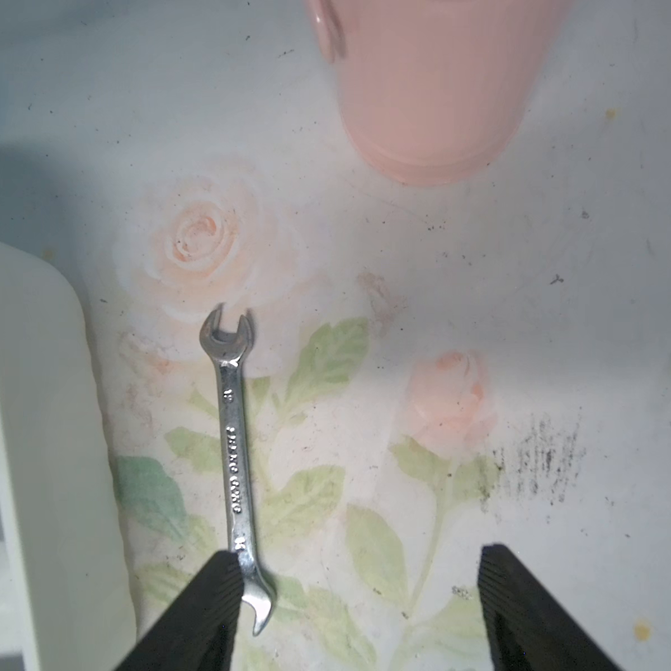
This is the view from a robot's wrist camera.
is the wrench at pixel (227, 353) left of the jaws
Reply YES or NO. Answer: YES
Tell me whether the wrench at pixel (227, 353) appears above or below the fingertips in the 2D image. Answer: above
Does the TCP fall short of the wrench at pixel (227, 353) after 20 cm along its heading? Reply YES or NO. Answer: NO
